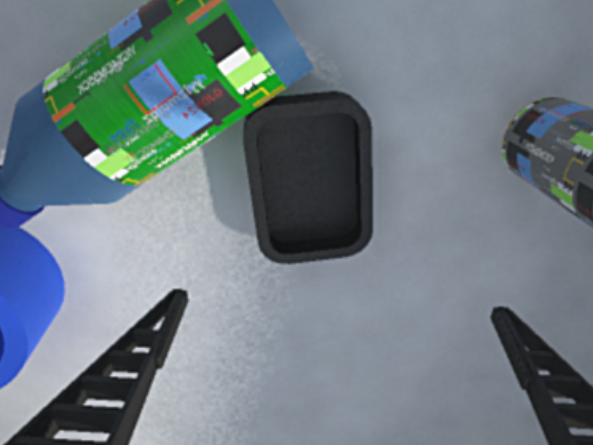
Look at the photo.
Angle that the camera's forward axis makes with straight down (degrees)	30
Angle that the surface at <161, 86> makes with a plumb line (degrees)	87
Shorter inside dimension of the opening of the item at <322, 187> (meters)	0.057
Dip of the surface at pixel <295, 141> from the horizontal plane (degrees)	0
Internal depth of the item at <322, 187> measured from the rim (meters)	0.014
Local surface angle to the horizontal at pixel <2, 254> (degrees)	90
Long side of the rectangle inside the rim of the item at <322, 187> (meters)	0.086
